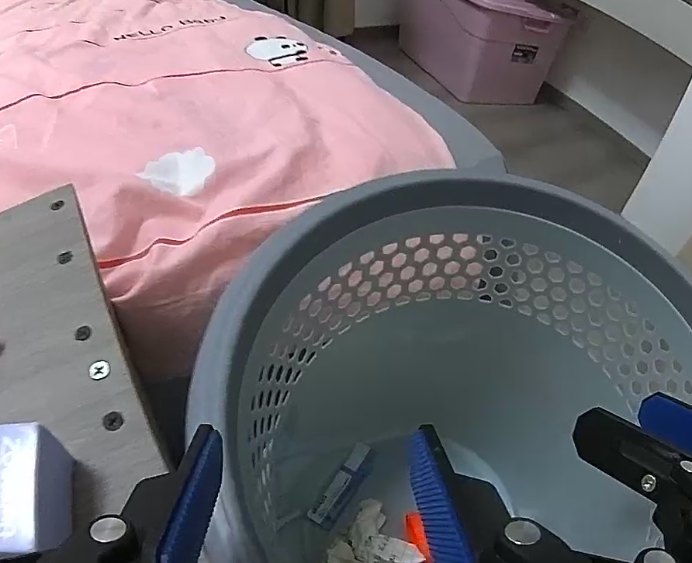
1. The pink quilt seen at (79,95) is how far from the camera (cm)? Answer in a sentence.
It's roughly 41 cm from the lens.
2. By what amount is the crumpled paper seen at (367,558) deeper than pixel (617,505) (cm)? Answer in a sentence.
Depth difference is 7 cm.
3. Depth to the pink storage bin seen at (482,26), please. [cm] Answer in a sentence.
I'd say 146 cm.
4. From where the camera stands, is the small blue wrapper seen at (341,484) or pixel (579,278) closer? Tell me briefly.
Pixel (579,278), by the look of it.
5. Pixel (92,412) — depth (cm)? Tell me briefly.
Somewhere near 16 cm.
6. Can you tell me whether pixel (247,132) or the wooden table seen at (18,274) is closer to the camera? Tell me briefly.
The wooden table seen at (18,274).
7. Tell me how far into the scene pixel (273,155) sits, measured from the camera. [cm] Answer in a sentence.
Its depth is about 41 cm.
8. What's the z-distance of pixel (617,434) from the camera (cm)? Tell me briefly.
13 cm.
